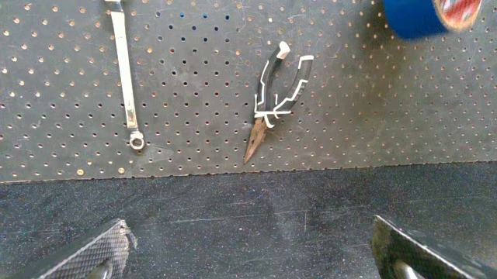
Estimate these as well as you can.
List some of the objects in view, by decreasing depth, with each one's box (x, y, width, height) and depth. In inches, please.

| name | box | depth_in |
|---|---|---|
| black and white pliers | [244, 41, 70, 123] | 13.1 |
| silver wrench | [105, 0, 39, 150] | 12.9 |
| blue tape roll | [384, 0, 65, 40] | 10.8 |

